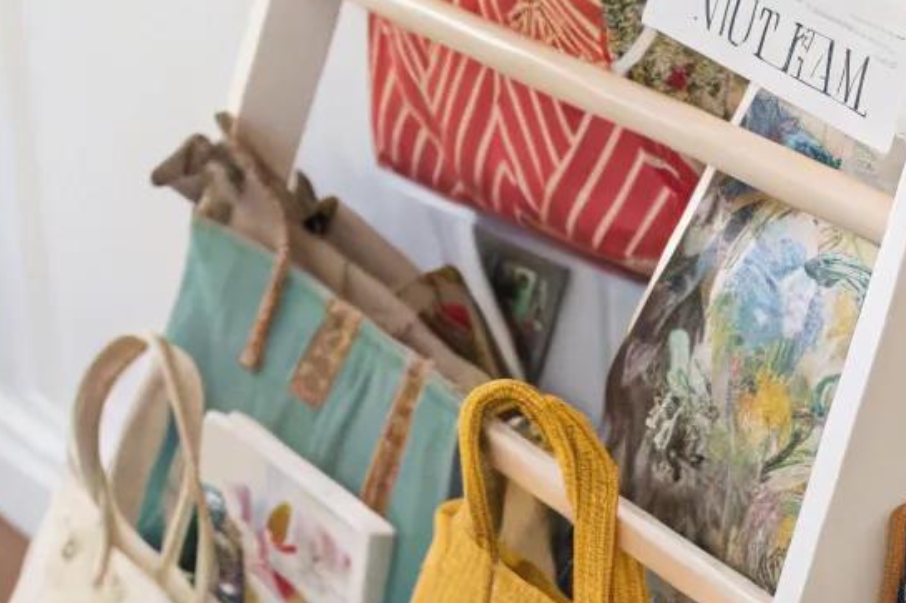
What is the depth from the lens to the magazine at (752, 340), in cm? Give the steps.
Edges: (802, 118), (677, 534)
Actual size parallel to the image plane ≈ 24.4 cm
Apparent size = √((802 − 677)² + (534 − 118)²) = 434 px
Focal length ≈ 2480 px
Distance from the camera = focal length × actual size / apparent size = 2480 × 24.4 / 434 = 139.4 cm
